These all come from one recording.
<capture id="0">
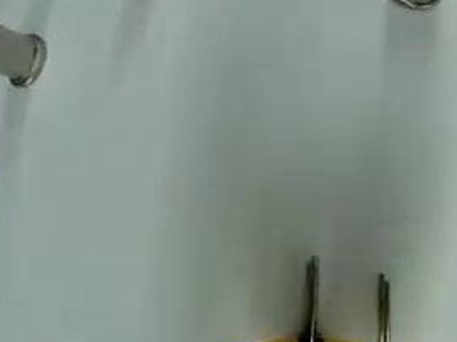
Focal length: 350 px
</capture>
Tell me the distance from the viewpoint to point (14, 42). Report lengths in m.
~0.124 meters
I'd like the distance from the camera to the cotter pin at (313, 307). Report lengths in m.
~0.115 meters
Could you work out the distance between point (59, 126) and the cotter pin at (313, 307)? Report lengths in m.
~0.125 meters
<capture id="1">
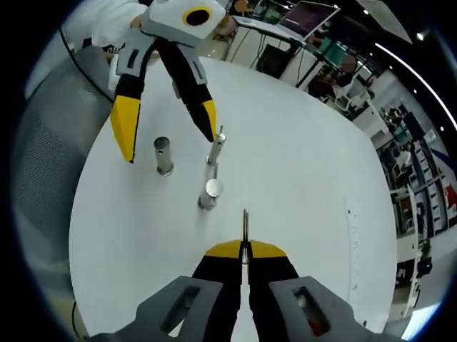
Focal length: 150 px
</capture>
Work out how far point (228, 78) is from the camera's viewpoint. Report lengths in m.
~0.367 meters
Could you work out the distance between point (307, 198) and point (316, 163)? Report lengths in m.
~0.103 meters
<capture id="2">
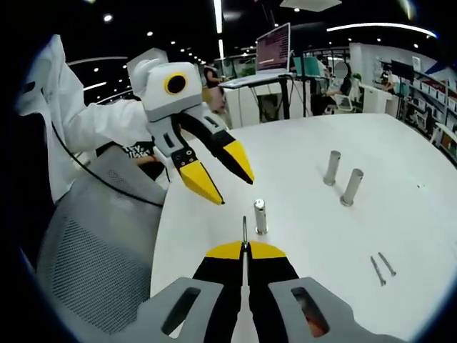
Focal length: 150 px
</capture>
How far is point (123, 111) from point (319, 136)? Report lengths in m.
~0.489 meters
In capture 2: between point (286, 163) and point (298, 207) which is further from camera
point (286, 163)
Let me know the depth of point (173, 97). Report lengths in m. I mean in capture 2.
~0.146 meters
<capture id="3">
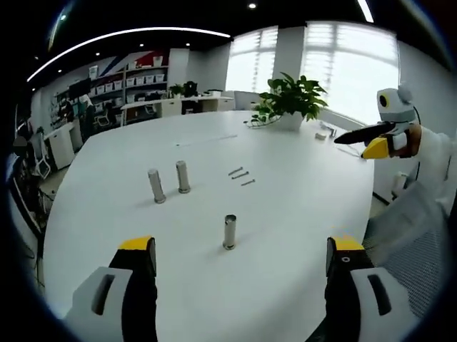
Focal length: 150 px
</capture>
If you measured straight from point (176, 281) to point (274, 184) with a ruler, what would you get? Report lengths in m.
~0.286 meters
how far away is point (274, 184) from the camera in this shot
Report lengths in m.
~0.349 meters
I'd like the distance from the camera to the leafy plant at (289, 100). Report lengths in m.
~0.742 meters
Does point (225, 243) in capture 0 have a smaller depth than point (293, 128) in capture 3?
yes
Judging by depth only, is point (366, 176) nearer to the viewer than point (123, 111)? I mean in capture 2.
no
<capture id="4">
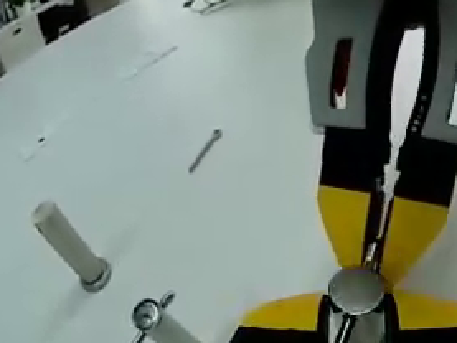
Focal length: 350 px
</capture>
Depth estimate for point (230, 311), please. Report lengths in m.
~0.185 meters
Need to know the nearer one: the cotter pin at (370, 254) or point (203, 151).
the cotter pin at (370, 254)
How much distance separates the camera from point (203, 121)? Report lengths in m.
~0.338 meters
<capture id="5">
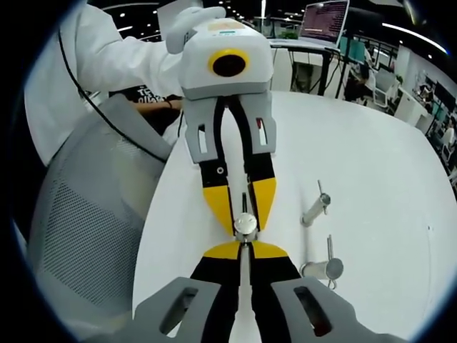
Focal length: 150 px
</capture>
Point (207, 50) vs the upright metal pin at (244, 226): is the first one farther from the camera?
no
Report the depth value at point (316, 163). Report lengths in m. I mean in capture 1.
~0.331 meters
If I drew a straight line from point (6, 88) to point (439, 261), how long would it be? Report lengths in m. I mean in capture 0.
~0.206 meters
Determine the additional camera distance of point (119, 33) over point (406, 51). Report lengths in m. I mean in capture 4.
~0.346 meters
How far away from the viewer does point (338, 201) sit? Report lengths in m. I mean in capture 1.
~0.310 meters
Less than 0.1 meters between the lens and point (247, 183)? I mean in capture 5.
no
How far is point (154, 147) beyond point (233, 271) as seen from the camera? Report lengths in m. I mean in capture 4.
~0.120 meters
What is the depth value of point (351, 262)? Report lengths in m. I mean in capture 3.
~0.062 meters
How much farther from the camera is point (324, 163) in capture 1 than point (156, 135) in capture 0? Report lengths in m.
0.218 meters
